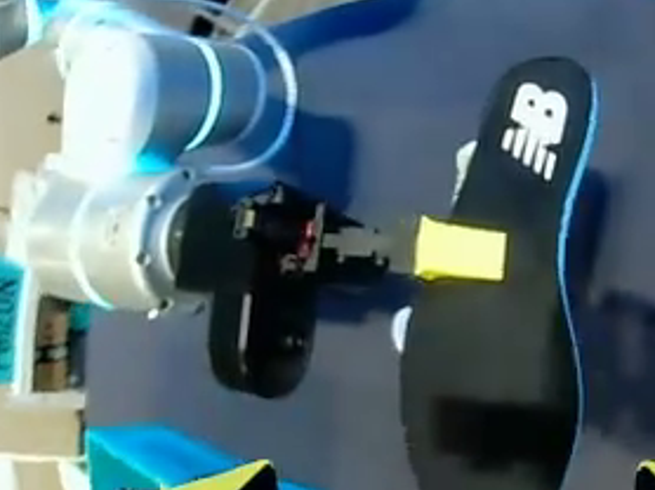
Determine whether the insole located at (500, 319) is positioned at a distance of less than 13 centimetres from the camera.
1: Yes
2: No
2
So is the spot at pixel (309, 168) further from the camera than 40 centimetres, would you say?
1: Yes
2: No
1
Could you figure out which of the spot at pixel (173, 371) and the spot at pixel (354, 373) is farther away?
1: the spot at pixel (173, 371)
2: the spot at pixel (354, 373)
1
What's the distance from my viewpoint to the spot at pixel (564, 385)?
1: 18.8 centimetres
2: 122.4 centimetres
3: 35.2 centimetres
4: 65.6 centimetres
1
